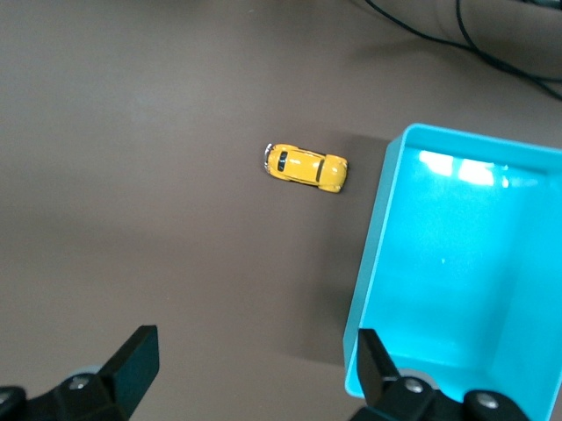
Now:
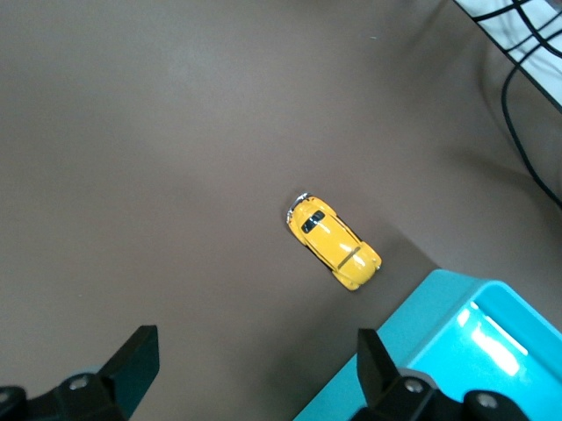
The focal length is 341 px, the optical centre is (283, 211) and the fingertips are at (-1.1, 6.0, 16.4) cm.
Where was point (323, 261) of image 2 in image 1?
[307, 184]
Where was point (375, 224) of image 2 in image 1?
[329, 137]
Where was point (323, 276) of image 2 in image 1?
[314, 194]
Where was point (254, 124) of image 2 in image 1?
[208, 121]
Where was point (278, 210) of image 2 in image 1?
[258, 168]
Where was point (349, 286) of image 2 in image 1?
[334, 190]
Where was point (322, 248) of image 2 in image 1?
[301, 175]
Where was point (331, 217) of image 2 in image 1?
[293, 151]
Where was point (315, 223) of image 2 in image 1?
[284, 161]
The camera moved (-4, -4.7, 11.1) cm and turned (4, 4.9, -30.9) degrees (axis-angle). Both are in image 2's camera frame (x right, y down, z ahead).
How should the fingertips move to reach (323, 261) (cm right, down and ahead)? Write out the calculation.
In image 1: (307, 184)
Lens distortion: small
With the camera's turn undone = (307, 184) rotated by (-4, -4.9, 30.9) degrees = (283, 215)
Shift in y = 215 - 261 = -46 px
Pixels from centre = 215 - 211 = 4 px
Depth = (focal length × move down - pixels from centre × move ahead) / shift = (341 × (-4.7) - 4 × 11.1) / (-46) = (-1602.7 - 44.4) / (-46) = -1647.1 / (-46) = 35.8 cm
Right of the camera = (x - centre x) × depth / focal length = (323 - 283) × 35.8 / 341 = 4.2 cm
Down from the camera = (y - centre y) × depth / focal length = (261 - 211) × 35.8 / 341 = 5.2 cm
From the fingertips = (right, down, depth) - fingertips = (4.2, 5.2, 35.8) - (-1.1, 6.0, 16.4) = (5.3, -0.8, 19.4) cm
Is that point where the fingertips would close? no
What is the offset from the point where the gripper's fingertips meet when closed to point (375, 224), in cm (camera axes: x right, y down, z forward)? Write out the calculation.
In image 1: (329, 137)
Lens distortion: small
With the camera's turn undone = (329, 137) rotated by (-4, -4.9, 30.9) degrees = (325, 187)
Shift in x = 325 - 375 = -50 px
Pixels from centre = 325 - 283 = 42 px
Depth = (focal length × move right - pixels from centre × move ahead) / shift = (341 × (-4) - 42 × 11.1) / (-50) = (-1364 - 466.2) / (-50) = -1830.2 / (-50) = 36.6 cm
Right of the camera = (x - centre x) × depth / focal length = (375 - 283) × 36.6 / 341 = 9.9 cm
Down from the camera = (y - centre y) × depth / focal length = (224 - 211) × 36.6 / 341 = 1.4 cm
From the fingertips = (right, down, depth) - fingertips = (9.9, 1.4, 36.6) - (-1.1, 6.0, 16.4) = (11.0, -4.6, 20.2) cm
Is that point where the fingertips would close? no
